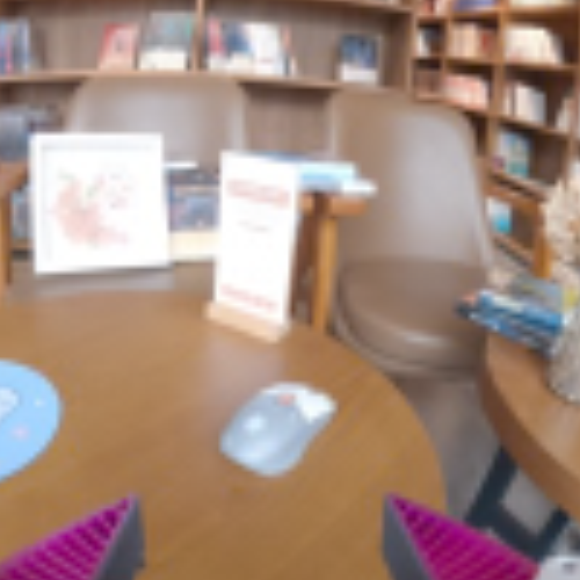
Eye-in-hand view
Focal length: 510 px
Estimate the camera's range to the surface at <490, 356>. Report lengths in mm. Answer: 643 mm
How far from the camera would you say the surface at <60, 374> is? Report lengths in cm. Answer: 49.6 cm
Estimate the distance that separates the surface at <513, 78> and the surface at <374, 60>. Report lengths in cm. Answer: 141.9 cm
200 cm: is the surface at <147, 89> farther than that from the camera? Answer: no
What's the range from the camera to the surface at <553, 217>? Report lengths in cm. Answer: 48.4 cm
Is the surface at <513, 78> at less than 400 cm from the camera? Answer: yes
